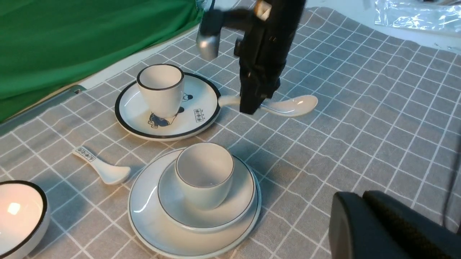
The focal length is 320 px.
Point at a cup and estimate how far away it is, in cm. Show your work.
Pixel: (204, 166)
Edges: (204, 142), (204, 209)
Size in the image = 209 − 142 = 67 px
True size ≈ 8.8 cm
Depth = focal length × true size / size in the image = 320 × 8.8 / 67 = 42.0 cm
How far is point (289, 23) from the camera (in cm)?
37.0
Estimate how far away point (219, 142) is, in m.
0.552
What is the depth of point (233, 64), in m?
0.727
